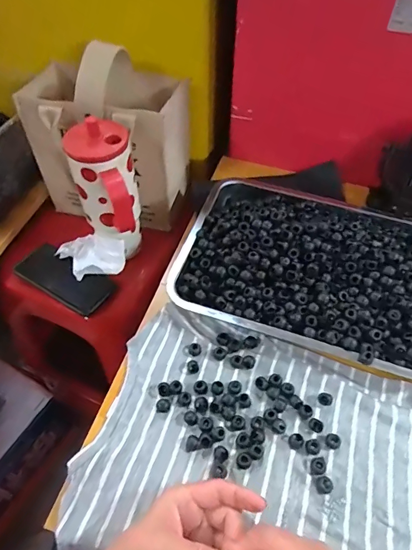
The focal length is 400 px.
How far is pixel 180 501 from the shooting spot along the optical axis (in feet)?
1.137

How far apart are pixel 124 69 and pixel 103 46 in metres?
0.055

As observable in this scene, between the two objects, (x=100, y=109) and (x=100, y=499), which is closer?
(x=100, y=499)

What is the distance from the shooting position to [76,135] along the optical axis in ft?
1.761

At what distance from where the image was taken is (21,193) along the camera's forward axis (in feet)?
2.285

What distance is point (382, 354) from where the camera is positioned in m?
0.459

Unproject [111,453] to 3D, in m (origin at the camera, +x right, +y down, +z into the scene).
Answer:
(-0.099, 0.186, 0.420)

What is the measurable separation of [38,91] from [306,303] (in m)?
0.520

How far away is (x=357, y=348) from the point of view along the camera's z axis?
451mm

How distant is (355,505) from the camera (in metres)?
0.393

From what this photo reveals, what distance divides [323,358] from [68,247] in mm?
436

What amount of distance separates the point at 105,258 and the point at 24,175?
0.669 feet

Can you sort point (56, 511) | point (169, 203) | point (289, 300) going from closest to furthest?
1. point (56, 511)
2. point (289, 300)
3. point (169, 203)

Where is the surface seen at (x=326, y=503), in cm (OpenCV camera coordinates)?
(11.7, 22.3, 39.3)

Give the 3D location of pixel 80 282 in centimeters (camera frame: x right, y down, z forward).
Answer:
(-20.2, 1.2, 64.6)

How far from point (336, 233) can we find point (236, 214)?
5.25 inches

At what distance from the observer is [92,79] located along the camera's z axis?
0.549 metres

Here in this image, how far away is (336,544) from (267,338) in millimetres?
215

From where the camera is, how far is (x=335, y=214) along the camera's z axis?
0.603 m

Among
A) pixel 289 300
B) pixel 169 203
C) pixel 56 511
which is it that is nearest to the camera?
pixel 56 511

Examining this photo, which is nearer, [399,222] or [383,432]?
[383,432]

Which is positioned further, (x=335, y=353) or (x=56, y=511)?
(x=335, y=353)

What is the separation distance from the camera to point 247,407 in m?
0.446
